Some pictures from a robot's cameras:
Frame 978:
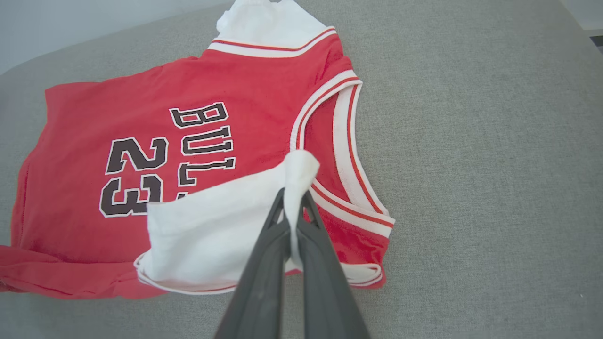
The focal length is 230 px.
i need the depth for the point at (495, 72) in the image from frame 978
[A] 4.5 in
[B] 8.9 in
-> [B]
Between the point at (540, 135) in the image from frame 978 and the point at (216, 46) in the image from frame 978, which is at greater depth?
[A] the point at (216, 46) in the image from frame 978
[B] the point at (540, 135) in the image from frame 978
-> [A]
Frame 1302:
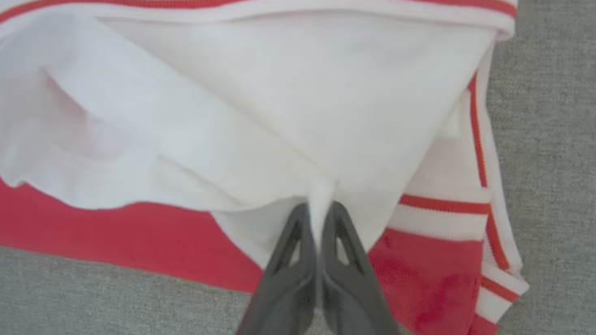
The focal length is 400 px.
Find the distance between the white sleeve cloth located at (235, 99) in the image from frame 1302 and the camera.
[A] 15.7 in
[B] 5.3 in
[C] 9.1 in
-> [B]
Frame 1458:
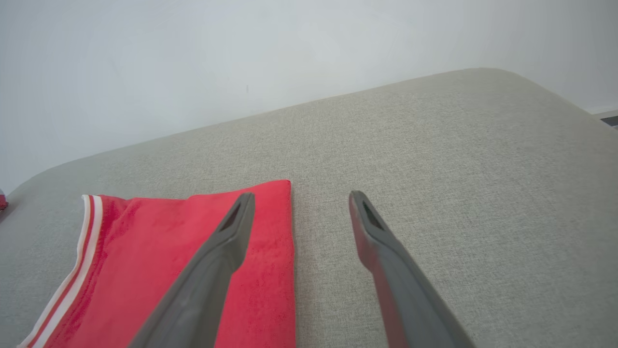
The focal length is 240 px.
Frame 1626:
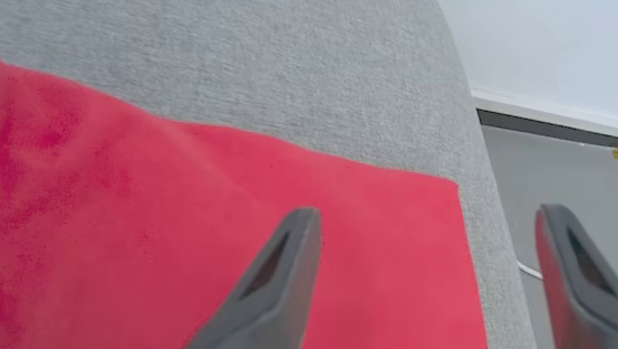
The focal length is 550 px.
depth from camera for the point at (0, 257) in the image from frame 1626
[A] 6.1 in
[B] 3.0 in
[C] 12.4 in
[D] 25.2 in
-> [A]
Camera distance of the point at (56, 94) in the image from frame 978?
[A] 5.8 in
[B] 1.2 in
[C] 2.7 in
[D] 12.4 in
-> [D]
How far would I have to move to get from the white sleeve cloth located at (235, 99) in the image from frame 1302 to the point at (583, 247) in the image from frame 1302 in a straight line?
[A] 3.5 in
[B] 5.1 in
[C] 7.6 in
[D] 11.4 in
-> [B]
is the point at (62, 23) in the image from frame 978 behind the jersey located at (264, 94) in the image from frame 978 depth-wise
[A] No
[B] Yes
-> [B]
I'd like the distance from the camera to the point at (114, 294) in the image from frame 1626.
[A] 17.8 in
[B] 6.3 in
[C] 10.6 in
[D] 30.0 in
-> [B]
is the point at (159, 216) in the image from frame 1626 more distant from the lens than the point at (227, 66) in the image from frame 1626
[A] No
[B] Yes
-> [A]
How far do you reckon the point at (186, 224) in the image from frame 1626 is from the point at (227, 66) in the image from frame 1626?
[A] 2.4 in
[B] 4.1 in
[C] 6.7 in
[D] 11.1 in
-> [B]
